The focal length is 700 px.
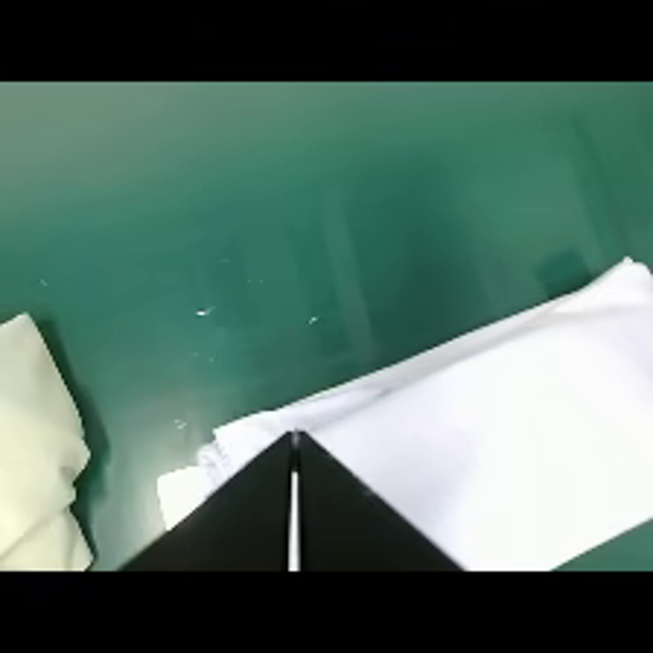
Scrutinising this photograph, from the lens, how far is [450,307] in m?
0.498

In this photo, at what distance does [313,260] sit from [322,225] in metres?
0.029

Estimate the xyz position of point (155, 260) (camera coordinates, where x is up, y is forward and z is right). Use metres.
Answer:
(0.058, 0.526, -0.111)

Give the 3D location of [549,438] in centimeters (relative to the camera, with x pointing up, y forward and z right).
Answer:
(-6.4, 44.5, 15.6)

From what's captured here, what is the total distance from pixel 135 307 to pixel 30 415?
0.109 meters

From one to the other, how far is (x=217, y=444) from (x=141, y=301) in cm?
12.2

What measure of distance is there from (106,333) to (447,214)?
0.874ft

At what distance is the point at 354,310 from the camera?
1.656 feet

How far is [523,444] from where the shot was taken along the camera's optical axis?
0.444 meters

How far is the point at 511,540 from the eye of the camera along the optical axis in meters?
0.430

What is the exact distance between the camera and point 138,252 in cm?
52.9

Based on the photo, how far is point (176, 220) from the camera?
53.6 cm

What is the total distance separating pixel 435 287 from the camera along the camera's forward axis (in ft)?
1.657

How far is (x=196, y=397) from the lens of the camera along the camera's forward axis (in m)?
0.492

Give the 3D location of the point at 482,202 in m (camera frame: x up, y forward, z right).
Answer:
(0.101, 0.524, 0.133)

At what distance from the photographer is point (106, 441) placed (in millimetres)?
490

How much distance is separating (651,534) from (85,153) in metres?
0.488

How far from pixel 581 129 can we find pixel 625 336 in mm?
178
